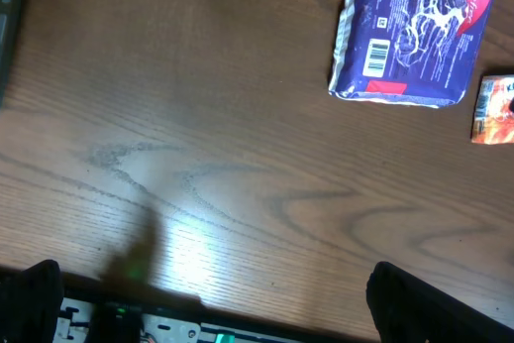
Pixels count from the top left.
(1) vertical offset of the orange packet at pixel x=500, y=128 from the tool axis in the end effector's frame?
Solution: down by 5.0 centimetres
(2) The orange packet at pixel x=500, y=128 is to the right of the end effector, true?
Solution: yes
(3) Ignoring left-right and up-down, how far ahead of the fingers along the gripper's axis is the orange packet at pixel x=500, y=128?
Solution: 27.7 centimetres
